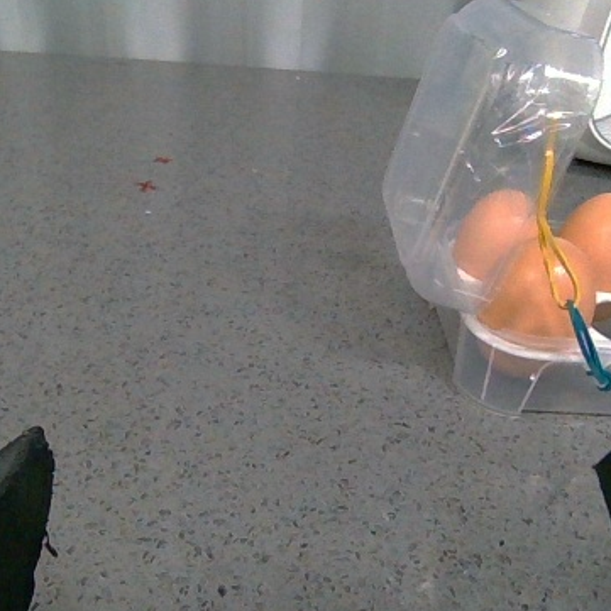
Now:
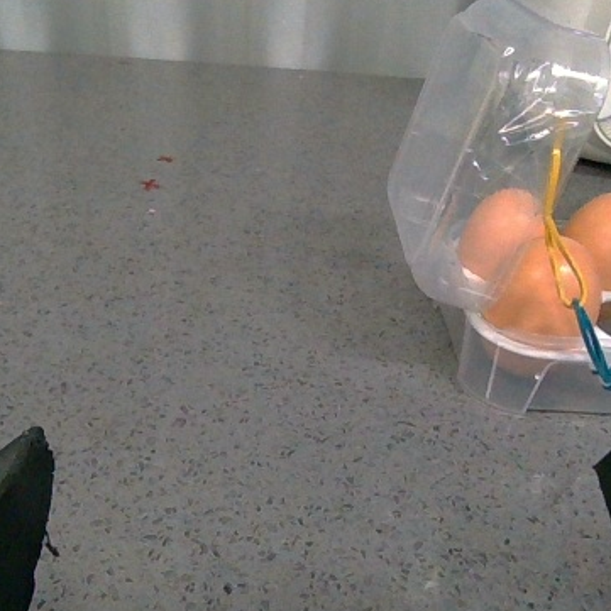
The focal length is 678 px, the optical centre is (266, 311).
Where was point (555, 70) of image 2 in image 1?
[548, 71]
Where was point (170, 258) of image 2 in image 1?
[166, 259]
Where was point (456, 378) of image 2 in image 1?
[451, 379]
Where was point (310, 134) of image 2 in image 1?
[307, 135]
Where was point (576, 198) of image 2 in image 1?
[572, 199]
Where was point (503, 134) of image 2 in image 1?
[496, 136]
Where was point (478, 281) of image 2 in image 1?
[473, 282]
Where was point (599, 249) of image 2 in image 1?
[594, 250]
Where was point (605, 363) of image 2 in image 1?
[599, 363]
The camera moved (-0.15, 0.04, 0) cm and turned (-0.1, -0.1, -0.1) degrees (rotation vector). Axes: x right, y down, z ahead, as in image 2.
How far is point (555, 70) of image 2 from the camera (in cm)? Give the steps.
Same point in image 1: (548, 71)
Lens distortion: small
With the camera's turn undone = (548, 71) rotated by (0.1, 0.1, 0.1) degrees = (550, 70)
Shift in x = 550 − 555 = -5 px, too small to triangulate
Estimated depth ≈ 20.1 cm
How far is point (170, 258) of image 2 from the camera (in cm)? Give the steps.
Same point in image 1: (166, 259)
Lens distortion: small
With the camera's turn undone = (166, 259) rotated by (0.1, 0.1, 0.1) degrees = (167, 258)
Shift in x = 167 − 170 = -3 px, too small to triangulate
Estimated depth ≈ 35.6 cm
